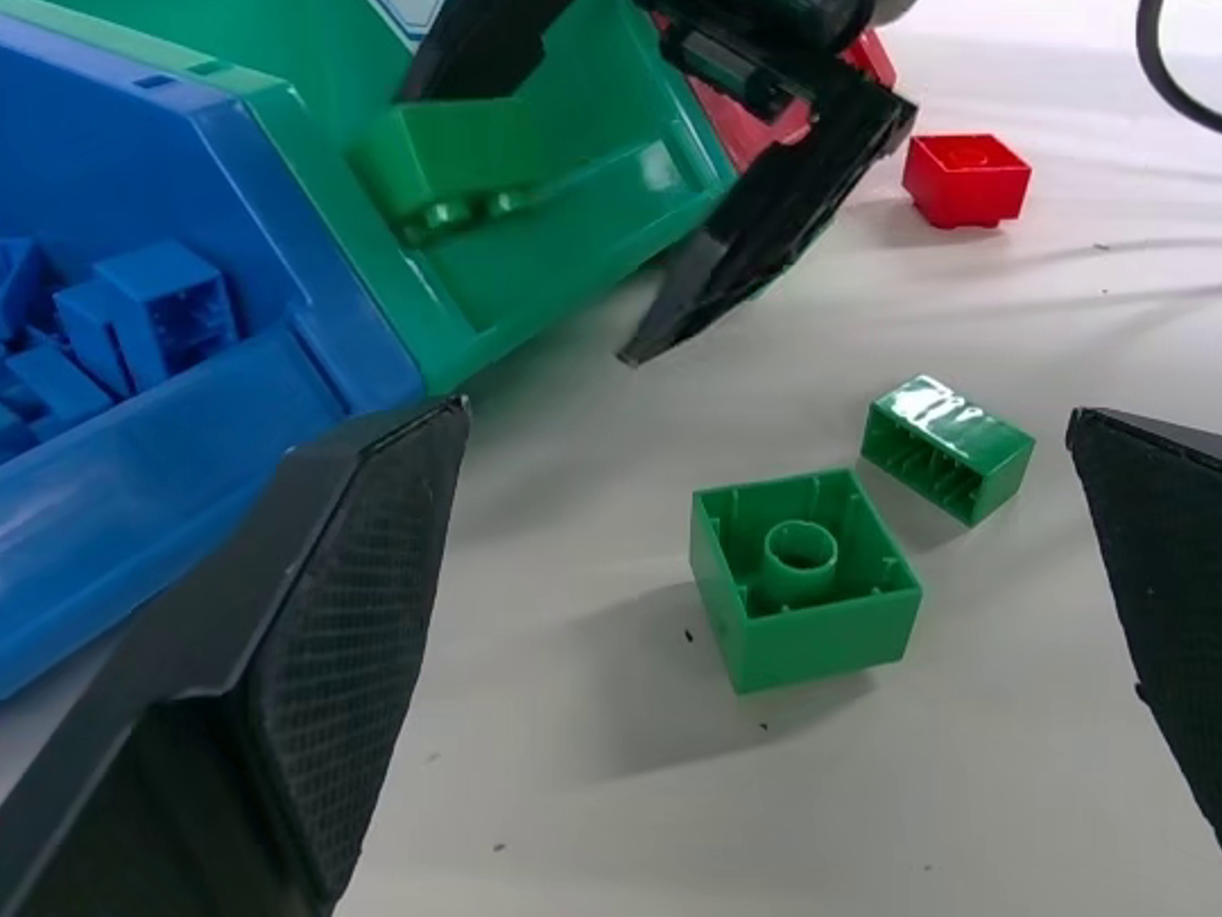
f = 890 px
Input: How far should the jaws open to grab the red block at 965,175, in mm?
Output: 42
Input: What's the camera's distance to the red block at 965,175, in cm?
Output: 29.8
